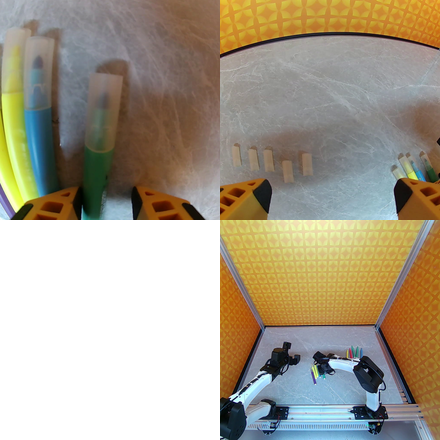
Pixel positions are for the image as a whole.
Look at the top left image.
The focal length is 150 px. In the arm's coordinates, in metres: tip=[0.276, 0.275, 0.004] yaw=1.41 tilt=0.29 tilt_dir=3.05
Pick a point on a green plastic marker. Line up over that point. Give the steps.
Green plastic marker: pixel (97, 169)
Spot straight below the gripper: (107, 189)
Offset right in the picture ≈ -0.005 m
Offset up in the picture ≈ 0.023 m
Picture right, in the arm's axes = (cos(yaw), sin(yaw)) = (cos(1.41), sin(1.41)) = (0.160, 0.987)
Picture up, in the arm's axes = (-sin(yaw), cos(yaw)) = (-0.987, 0.160)
Move = offset right × picture right + offset up × picture up = -0.005 × (0.160, 0.987) + 0.023 × (-0.987, 0.160) = (-0.024, -0.001) m
Goal = tip + move = (0.276, 0.275) + (-0.024, -0.001) = (0.252, 0.274) m
Distance to move = √((-0.024)² + (-0.001)²) = 0.024 m
Lined up before the move (within 0.02 m)? 0.024 ≥ 0.02, so no
